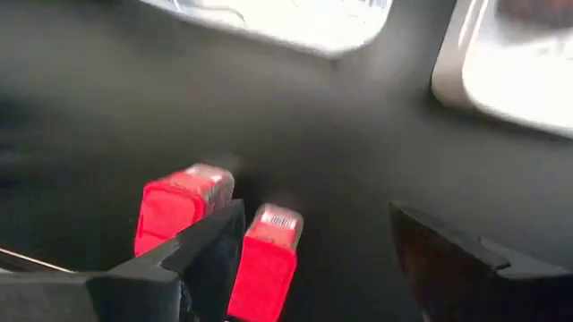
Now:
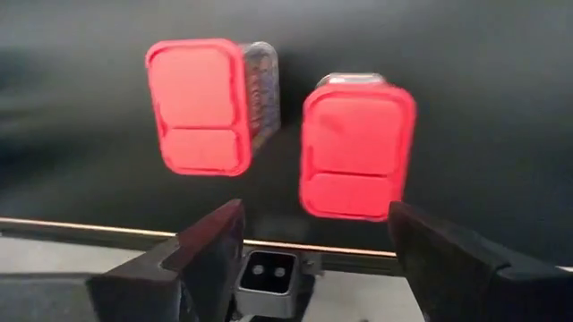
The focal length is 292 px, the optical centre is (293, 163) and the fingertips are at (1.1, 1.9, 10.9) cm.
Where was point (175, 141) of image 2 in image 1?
[145, 242]
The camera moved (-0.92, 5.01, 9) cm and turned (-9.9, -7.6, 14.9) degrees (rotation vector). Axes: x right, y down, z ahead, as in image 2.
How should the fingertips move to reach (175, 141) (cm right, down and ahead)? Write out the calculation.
In image 1: (145, 242)
Lens distortion: small
Corrected for the turn = (145, 242) rotated by (9.9, 7.6, -14.9) degrees = (212, 215)
Parallax in y = 215 - 141 = 74 px
Pixels from centre = 215 - 163 = 52 px
Depth = (focal length * move down - pixels from centre * move ahead) / parallax = (292 * 5.01 - 52 * 9) / 74 = (1462.92 - 468) / 74 = 994.92 / 74 = 13.4 cm
Right of the camera = (x - centre x) * depth / focal length = (175 - 293) * 13.4 / 292 = -5.4 cm
Down from the camera = (y - centre y) * depth / focal length = (141 - 163) * 13.4 / 292 = -1.0 cm
From the fingertips = (right, down, depth) - fingertips = (-5.4, -1.0, 13.4) - (1.1, 1.9, 10.9) = (-6.5, -2.9, 2.5) cm
Between the fingers? no
